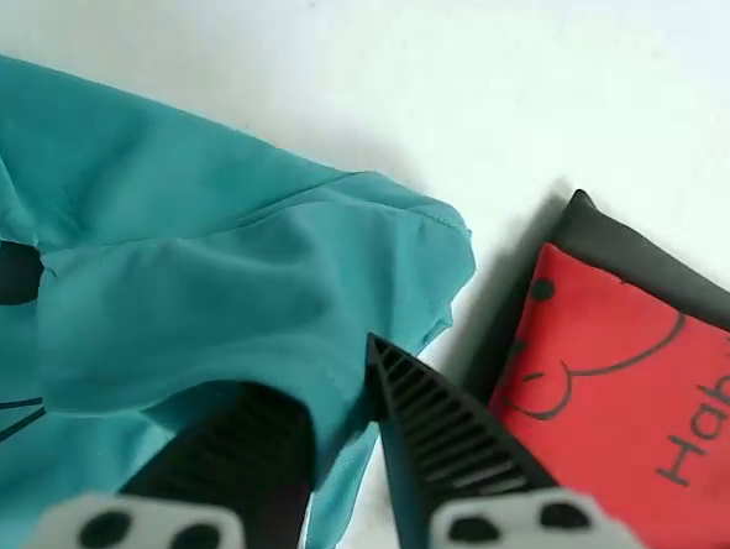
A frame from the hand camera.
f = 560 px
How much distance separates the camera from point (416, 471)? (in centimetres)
around 8.9 cm
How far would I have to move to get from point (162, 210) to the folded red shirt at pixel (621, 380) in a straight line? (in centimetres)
around 17.0 cm
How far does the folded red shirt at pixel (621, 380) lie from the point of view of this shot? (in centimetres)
around 20.0 cm
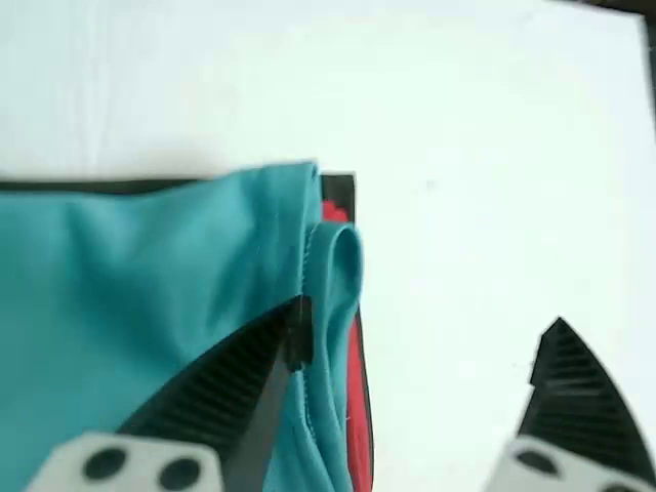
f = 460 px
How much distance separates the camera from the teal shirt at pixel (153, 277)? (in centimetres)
around 16.8 cm
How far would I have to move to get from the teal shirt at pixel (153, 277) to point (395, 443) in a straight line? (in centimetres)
around 14.2 cm
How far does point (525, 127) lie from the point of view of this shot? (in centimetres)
around 28.9 cm
